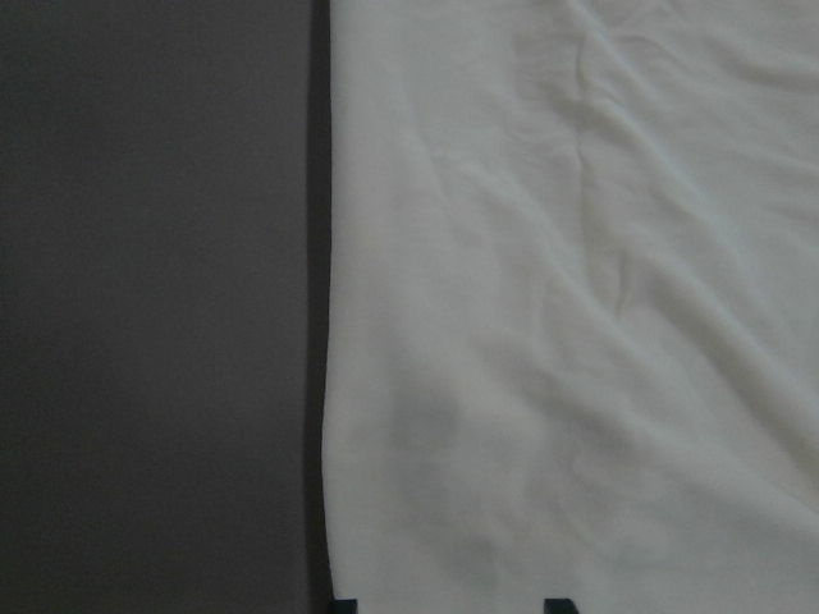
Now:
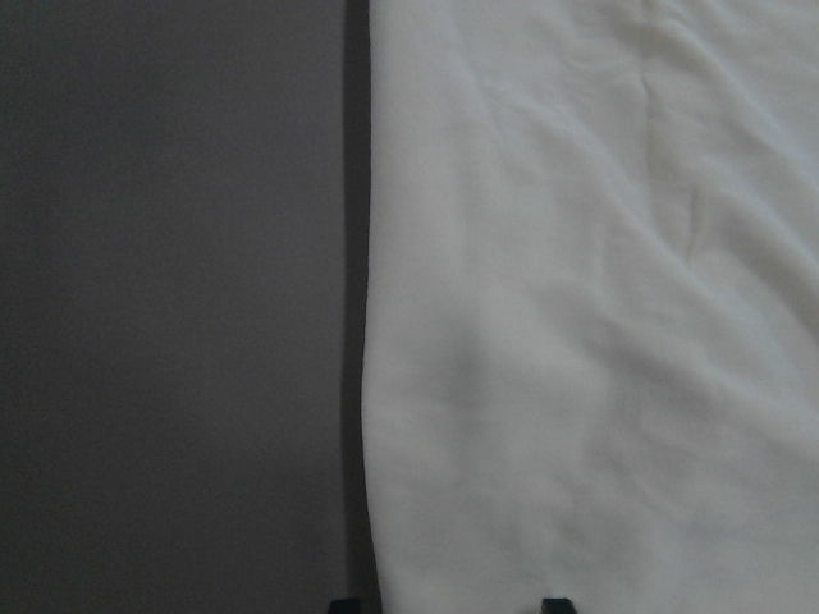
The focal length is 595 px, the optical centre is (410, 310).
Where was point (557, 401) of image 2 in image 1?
[498, 446]
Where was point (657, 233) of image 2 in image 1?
[589, 292]
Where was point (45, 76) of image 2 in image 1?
[24, 143]
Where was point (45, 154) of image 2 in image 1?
[23, 217]
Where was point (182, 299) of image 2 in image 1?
[152, 354]
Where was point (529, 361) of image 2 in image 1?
[473, 410]
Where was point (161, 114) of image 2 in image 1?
[135, 180]
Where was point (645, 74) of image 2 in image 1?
[580, 147]
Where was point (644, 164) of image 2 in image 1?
[579, 229]
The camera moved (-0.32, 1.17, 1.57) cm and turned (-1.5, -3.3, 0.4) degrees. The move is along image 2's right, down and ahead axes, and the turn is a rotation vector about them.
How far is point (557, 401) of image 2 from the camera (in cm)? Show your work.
In image 1: (498, 446)
Lens distortion: small
With the camera's turn undone = (498, 446) rotated by (1.5, 3.3, -0.4) degrees = (534, 430)
Parallax in y = 430 - 401 = 29 px
Pixels from centre = 430 - 310 = 120 px
Depth = (focal length * move down - pixels from centre * move ahead) / parallax = (595 * 1.17 - 120 * 1.57) / 29 = (696.15 - 188.4) / 29 = 507.75 / 29 = 17.5 cm
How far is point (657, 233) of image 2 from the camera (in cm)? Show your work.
In image 1: (589, 292)
Lens distortion: small
With the camera's turn undone = (589, 292) rotated by (1.5, 3.3, -0.4) degrees = (627, 274)
Parallax in y = 274 - 233 = 41 px
Pixels from centre = 274 - 310 = -36 px
Depth = (focal length * move down - pixels from centre * move ahead) / parallax = (595 * 1.17 - (-36) * 1.57) / 41 = (696.15 - (-56.52)) / 41 = 752.67 / 41 = 18.4 cm
